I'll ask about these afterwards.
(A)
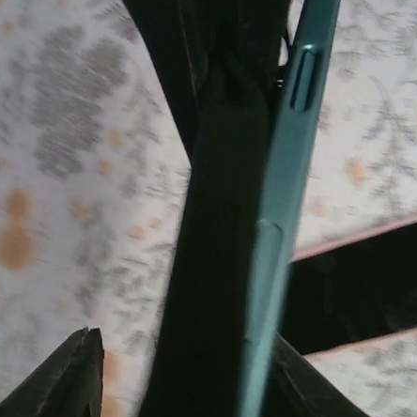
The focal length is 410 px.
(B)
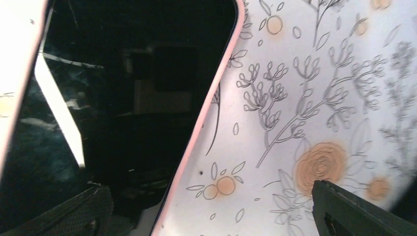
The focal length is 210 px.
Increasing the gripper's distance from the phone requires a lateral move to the right.
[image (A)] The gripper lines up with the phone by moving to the right.
